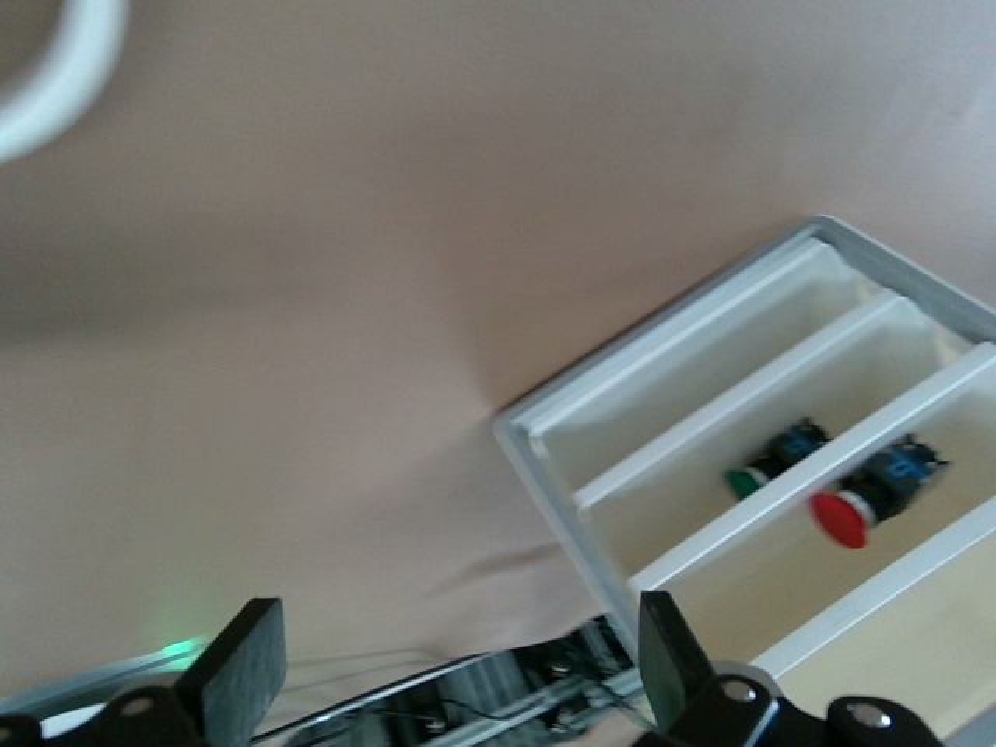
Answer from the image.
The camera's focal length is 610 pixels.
Operator: left/right distance from the fingertips to the red button near 841,519
Robot: right 219 millimetres
Operator: Along the gripper's forward direction, how far do the fingertips have left to the red button near 841,519?
Robot: around 204 millimetres
